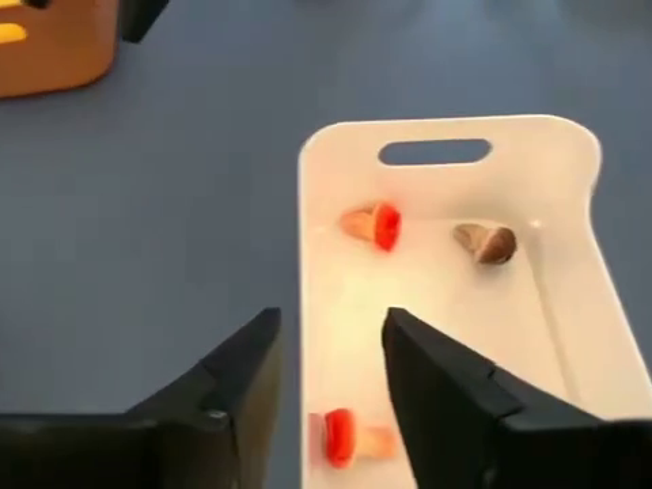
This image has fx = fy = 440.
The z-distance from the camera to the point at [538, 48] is 36.4 centimeters.
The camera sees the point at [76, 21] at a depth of 30.0 centimeters.
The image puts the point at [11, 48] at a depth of 29.8 centimeters.
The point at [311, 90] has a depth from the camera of 34.1 centimeters.
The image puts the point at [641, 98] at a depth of 33.6 centimeters.
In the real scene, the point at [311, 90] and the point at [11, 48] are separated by 21.8 centimeters, point to point.
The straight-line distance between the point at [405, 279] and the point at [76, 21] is 28.9 centimeters.
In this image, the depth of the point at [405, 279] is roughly 25.9 centimeters.
